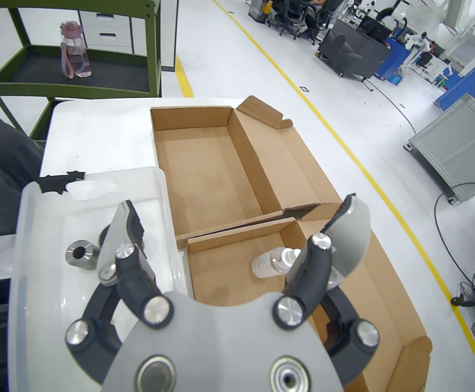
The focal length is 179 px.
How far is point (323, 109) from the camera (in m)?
2.120
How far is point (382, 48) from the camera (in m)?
2.722
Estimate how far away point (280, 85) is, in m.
2.163
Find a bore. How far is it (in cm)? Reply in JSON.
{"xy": [79, 253], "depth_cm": 26.1}
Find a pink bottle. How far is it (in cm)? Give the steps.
Position in the image: (73, 48)
Edges: (64, 21), (78, 77)
Span in pixels = sqrt((78 - 64)**2 + (77 - 21)**2) = 58 px
Physical span ~ 22.1 cm
Depth = focal length * physical span / span in pixels = 179 * 22.1 / 58 = 68.2 cm
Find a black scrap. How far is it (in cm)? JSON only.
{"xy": [61, 181], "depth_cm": 25.6}
